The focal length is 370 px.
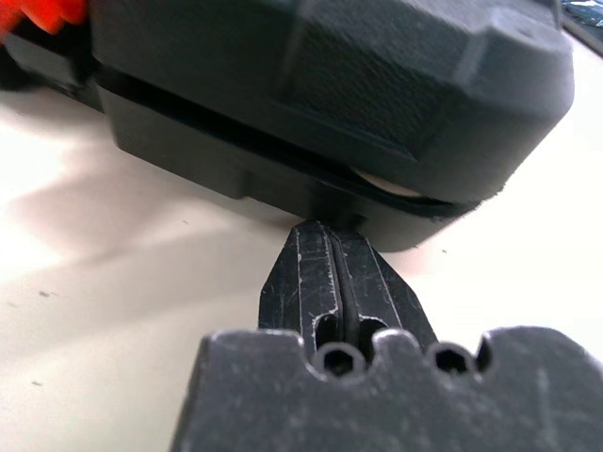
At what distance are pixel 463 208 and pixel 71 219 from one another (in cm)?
9.7

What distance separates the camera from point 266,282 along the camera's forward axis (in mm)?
68

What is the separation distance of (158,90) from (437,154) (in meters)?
0.055

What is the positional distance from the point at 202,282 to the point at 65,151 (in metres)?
0.057

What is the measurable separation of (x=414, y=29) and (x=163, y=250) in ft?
0.250

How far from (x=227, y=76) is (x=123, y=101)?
0.024 meters

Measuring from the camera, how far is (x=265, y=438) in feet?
0.133

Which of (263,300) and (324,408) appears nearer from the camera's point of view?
(324,408)

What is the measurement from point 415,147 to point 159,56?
48 millimetres

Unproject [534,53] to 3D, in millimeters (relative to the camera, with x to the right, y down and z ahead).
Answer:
(40, -29, 62)

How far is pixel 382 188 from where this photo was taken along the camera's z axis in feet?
0.253

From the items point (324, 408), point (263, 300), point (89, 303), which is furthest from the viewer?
point (89, 303)

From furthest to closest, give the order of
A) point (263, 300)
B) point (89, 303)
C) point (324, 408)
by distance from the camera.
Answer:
point (89, 303) > point (263, 300) > point (324, 408)

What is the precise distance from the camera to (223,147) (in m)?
0.078

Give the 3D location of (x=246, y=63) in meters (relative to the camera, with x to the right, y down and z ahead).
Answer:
(-0.008, -0.027, 0.062)

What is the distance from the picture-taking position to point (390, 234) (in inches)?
3.55

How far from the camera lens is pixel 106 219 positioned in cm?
9.8

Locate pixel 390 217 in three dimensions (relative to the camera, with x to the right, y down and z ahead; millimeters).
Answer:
(21, -2, 82)

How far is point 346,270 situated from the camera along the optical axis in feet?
0.228

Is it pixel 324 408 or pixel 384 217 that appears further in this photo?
pixel 384 217

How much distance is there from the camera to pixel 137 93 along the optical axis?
0.239ft

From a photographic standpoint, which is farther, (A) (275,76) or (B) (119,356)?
(B) (119,356)

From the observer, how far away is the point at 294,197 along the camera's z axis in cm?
8.7
